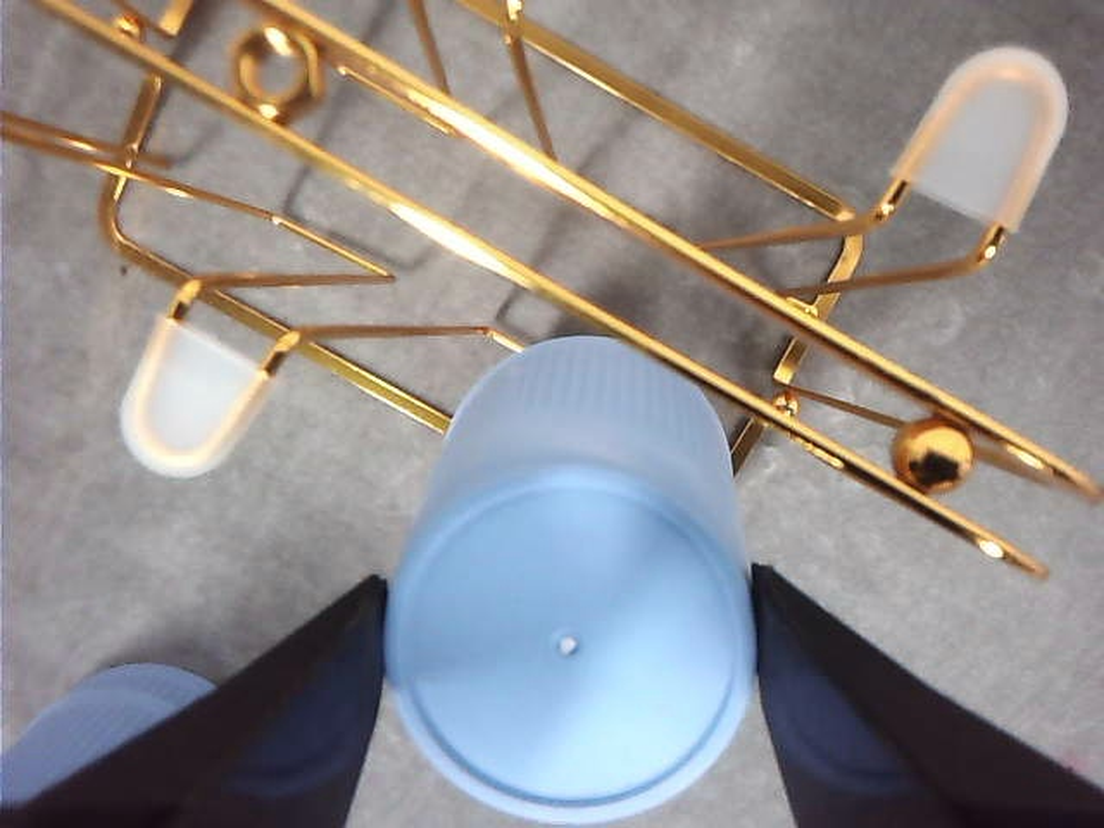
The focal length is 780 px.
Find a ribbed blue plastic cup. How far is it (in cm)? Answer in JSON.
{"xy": [573, 633], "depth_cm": 11.8}
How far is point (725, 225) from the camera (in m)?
0.257
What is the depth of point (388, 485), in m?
0.273
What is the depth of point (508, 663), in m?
0.119
